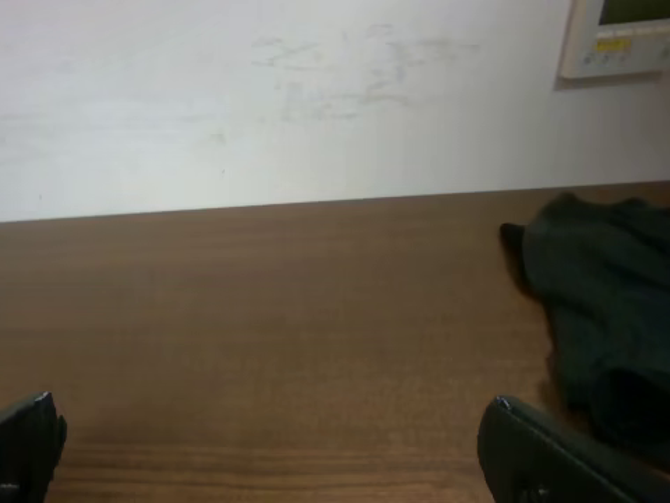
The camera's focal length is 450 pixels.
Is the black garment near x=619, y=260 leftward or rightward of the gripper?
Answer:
right
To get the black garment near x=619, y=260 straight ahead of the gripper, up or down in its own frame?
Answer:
down
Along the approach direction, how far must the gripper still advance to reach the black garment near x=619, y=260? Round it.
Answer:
29 cm
